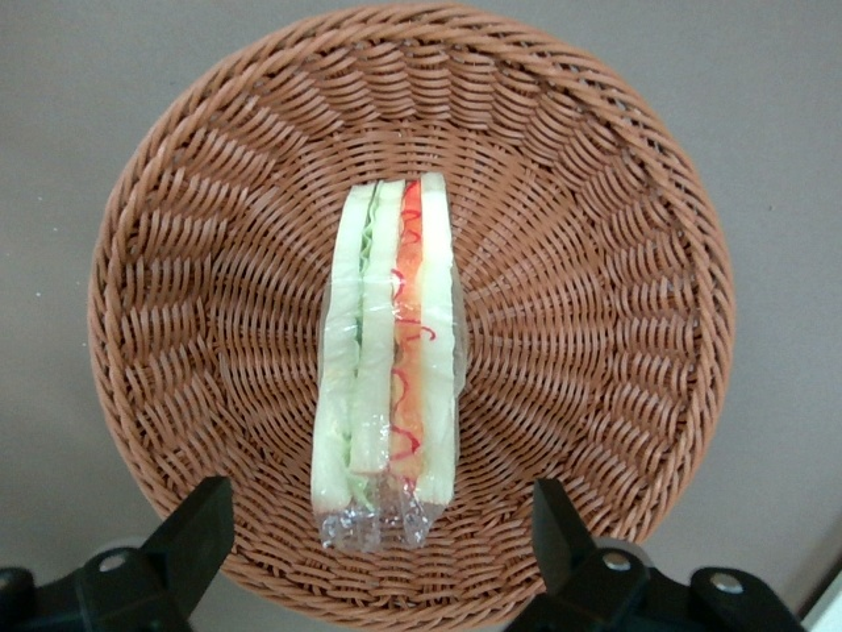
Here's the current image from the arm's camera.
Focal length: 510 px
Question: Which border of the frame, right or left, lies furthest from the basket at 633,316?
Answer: left

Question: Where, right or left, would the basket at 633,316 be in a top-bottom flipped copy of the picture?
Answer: right

